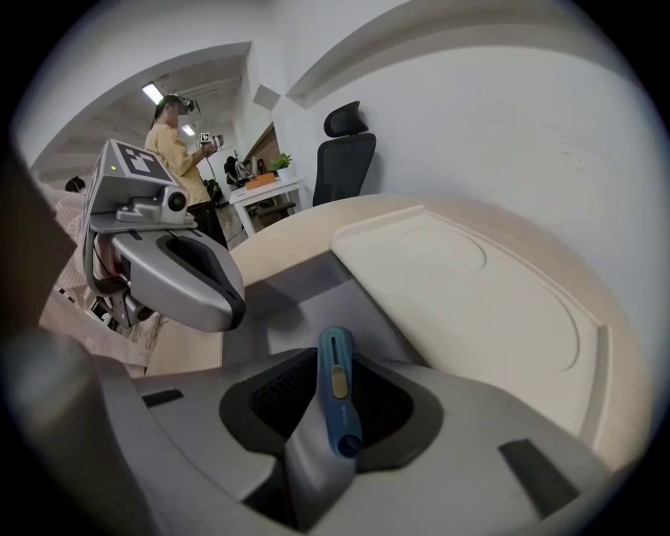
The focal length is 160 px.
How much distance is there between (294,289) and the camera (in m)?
0.176

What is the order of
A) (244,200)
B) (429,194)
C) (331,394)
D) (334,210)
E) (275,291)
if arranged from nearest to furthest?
(331,394), (275,291), (334,210), (429,194), (244,200)

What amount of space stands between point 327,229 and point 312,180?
1.182 m

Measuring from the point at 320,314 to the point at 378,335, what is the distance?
0.067 m

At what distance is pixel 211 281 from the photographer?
0.257 ft

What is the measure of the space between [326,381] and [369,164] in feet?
2.889

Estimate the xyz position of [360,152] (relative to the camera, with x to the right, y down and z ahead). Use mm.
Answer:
(130, -612, 717)

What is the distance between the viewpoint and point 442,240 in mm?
150

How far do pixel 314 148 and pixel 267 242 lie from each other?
1.268m

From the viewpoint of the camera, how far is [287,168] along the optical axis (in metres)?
1.131

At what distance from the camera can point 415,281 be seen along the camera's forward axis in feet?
0.381

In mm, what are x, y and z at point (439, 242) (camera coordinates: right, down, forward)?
(108, -27, 148)

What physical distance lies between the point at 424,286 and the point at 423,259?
0.111 ft

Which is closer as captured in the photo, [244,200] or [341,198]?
[341,198]

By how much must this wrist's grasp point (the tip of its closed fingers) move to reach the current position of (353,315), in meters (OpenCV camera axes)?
(0.026, -0.001, 0.063)

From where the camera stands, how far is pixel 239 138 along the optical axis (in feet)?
11.283

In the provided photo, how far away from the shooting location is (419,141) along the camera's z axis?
1.737 feet

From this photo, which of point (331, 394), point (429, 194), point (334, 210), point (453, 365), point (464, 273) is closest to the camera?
point (453, 365)

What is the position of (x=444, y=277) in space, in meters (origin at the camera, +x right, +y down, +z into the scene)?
(0.088, 0.008, 0.113)

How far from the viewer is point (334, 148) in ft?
2.851

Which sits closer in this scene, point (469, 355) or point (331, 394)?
point (469, 355)

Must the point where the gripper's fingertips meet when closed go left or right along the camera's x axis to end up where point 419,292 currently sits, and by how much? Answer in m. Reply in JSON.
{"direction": "right", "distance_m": 0.068}

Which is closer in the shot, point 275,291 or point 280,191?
point 275,291

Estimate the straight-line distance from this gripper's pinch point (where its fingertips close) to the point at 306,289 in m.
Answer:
0.086

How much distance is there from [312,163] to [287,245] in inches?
50.94

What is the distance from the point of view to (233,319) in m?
0.077

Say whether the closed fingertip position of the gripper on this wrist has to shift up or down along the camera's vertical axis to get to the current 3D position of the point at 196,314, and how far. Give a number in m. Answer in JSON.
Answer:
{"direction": "up", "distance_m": 0.029}
